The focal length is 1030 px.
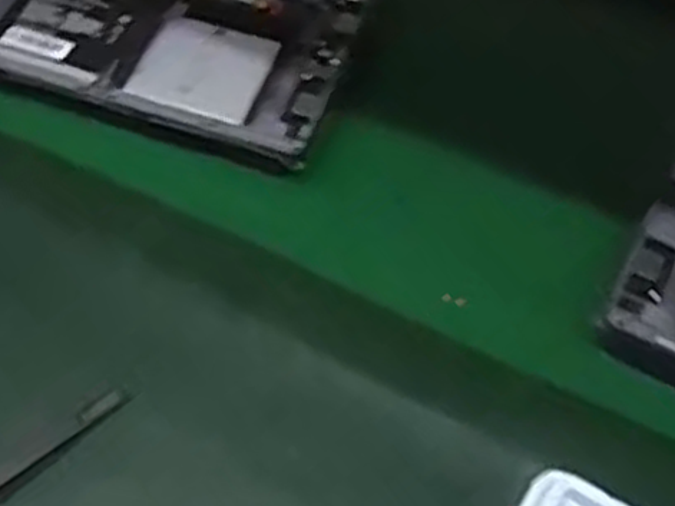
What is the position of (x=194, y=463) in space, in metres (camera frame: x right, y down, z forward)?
(-0.068, 0.100, 0.485)

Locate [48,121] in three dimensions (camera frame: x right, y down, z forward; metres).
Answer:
(-0.174, -0.080, 0.600)

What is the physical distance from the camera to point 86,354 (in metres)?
0.510

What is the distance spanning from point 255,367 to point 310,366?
0.089ft

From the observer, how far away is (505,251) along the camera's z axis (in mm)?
575

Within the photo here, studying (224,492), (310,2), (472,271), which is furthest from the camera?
(310,2)

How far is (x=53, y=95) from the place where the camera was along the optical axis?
59.4cm

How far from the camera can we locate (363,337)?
53.1 centimetres

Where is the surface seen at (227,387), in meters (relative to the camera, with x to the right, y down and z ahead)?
(-0.054, 0.066, 0.504)

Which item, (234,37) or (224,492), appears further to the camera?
(234,37)

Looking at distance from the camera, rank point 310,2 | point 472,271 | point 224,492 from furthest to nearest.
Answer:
point 310,2 → point 472,271 → point 224,492

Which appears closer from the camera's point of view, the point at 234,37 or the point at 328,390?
the point at 328,390

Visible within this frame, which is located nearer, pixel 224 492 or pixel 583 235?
pixel 224 492

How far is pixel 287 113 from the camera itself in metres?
0.587

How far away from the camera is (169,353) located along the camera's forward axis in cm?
51.0

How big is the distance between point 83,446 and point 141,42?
0.259 meters

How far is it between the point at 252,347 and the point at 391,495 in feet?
0.320

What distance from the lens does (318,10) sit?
637 millimetres

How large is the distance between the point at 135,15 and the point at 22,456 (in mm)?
291

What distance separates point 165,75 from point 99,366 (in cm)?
19.3

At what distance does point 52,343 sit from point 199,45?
21.3cm

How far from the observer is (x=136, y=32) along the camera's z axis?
62.2 cm

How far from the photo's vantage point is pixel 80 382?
19.74 inches
